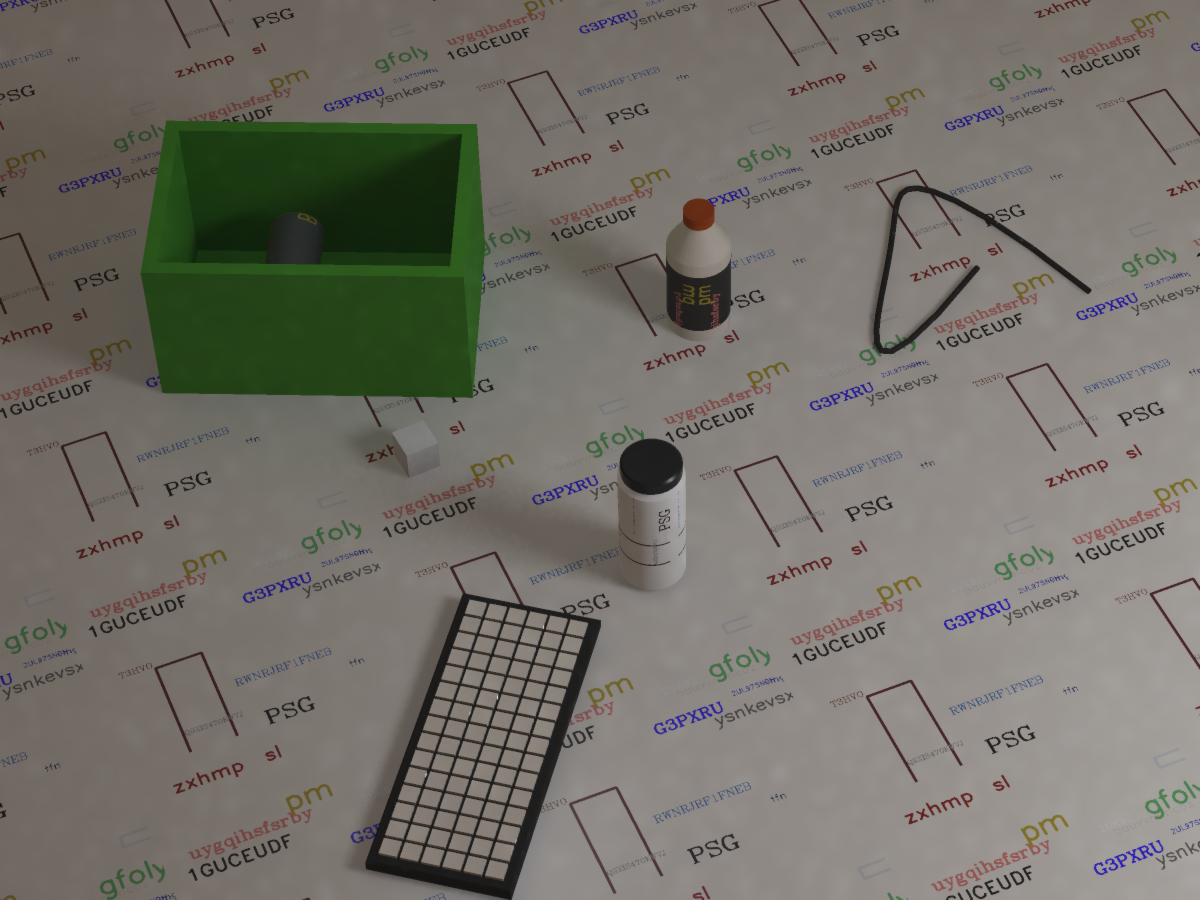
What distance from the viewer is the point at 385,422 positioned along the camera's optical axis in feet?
10.854

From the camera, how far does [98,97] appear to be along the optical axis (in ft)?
11.822

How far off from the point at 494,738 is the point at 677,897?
0.223 meters

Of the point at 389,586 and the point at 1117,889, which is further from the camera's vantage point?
the point at 389,586

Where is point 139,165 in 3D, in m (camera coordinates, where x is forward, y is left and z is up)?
(3.538, 0.470, 0.291)

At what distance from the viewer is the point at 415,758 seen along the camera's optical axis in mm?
3036

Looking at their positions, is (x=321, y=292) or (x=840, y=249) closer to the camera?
(x=321, y=292)

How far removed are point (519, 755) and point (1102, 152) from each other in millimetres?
947

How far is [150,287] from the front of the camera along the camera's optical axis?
10.575 feet

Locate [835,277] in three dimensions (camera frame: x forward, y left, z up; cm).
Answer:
(341.7, -23.2, 17.0)

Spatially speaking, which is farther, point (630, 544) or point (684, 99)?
point (684, 99)

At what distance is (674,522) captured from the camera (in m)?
3.100

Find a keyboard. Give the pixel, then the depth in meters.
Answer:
[484,747], 3.042 meters

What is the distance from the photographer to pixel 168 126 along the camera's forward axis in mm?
3331

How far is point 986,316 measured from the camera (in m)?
3.379

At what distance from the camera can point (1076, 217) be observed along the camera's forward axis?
11.359 ft

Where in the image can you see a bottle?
[698,274]

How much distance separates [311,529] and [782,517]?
0.439 metres

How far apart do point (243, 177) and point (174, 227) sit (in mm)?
100
